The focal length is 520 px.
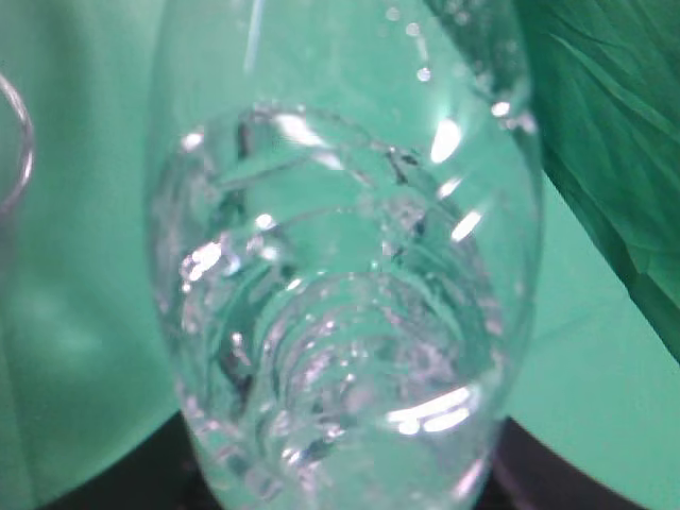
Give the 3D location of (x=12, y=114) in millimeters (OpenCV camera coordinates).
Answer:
(-139, -52, 222)

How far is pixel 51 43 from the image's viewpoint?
10.10 inches

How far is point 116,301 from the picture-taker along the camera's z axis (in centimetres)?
20.1

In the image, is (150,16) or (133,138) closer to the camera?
(133,138)

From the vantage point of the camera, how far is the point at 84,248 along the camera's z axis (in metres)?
0.207

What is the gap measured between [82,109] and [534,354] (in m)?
0.260

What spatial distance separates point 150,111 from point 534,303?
24.0 centimetres

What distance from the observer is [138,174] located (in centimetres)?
23.7

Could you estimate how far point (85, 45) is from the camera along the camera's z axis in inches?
10.48

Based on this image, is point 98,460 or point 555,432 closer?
point 98,460

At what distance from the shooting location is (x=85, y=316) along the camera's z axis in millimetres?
193

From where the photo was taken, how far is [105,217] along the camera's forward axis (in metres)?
0.218

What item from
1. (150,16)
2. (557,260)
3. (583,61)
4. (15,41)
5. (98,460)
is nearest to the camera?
(98,460)

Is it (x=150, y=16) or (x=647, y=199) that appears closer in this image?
(x=150, y=16)

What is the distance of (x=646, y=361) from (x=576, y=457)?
10.5 centimetres

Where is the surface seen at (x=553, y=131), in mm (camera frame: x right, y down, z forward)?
(165, -83, 411)

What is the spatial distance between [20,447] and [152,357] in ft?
0.159

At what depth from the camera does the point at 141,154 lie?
0.245 m

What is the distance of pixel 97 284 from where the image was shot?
201 mm

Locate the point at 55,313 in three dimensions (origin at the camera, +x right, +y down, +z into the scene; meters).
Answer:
(-0.103, 0.028, 0.189)

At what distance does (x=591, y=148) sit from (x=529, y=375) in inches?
7.87

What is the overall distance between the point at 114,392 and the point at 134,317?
0.097ft

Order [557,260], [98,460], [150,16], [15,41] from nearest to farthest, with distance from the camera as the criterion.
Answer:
[98,460]
[15,41]
[150,16]
[557,260]
